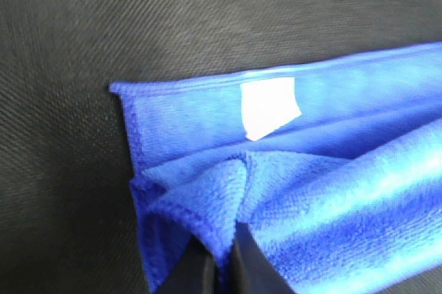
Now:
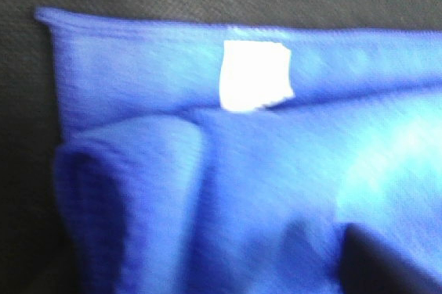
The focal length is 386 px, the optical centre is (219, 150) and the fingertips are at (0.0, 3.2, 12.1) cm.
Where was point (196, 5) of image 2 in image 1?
[217, 61]
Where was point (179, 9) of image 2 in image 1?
[205, 66]
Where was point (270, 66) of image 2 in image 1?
[282, 94]
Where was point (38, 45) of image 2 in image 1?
[113, 108]
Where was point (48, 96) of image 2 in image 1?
[122, 142]
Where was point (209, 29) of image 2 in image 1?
[229, 77]
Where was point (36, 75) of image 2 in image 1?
[113, 128]
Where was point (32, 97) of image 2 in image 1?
[112, 143]
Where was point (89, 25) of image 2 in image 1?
[145, 90]
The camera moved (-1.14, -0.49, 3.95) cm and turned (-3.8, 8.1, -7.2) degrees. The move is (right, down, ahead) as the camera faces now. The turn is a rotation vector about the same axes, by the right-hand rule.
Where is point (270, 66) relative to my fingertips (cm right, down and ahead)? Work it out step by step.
Match in image 1: (282, 94)
Lens distortion: small
With the camera's turn undone = (282, 94) rotated by (3.8, -8.1, 7.2) degrees = (235, 74)
Shift in x = 235 - 270 = -35 px
Pixels from centre = 235 - 219 = 16 px
Depth = (focal length · move right - pixels from centre · move ahead) / shift = (386 · (-1.14) - 16 · 3.95) / (-35) = (-440.04 - 63.2) / (-35) = -503.24 / (-35) = 14.4 cm
Right of the camera = (x - centre x) · depth / focal length = (270 - 219) · 14.4 / 386 = 1.9 cm
Down from the camera = (y - centre y) · depth / focal length = (66 - 150) · 14.4 / 386 = -3.1 cm
Offset = (right, down, depth) - fingertips = (1.9, -3.1, 14.4) - (0.0, 3.2, 12.1) = (1.9, -6.3, 2.3) cm
Between the fingers? no
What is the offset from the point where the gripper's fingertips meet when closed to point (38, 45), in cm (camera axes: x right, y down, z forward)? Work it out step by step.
Match in image 1: (113, 108)
Lens distortion: small
With the camera's turn undone = (113, 108) rotated by (3.8, -8.1, 7.2) degrees = (58, 62)
Shift in x = 58 - 38 = 20 px
Pixels from centre = 58 - 219 = -161 px
Depth = (focal length · move right - pixels from centre · move ahead) / shift = (386 · (-1.14) - (-161) · 3.95) / 20 = (-440.04 - (-635.95)) / 20 = 195.91 / 20 = 9.8 cm
Right of the camera = (x - centre x) · depth / focal length = (38 - 219) · 9.8 / 386 = -4.6 cm
Down from the camera = (y - centre y) · depth / focal length = (45 - 150) · 9.8 / 386 = -2.7 cm
Offset = (right, down, depth) - fingertips = (-4.6, -2.7, 9.8) - (0.0, 3.2, 12.1) = (-4.6, -5.9, -2.3) cm
Between the fingers? no
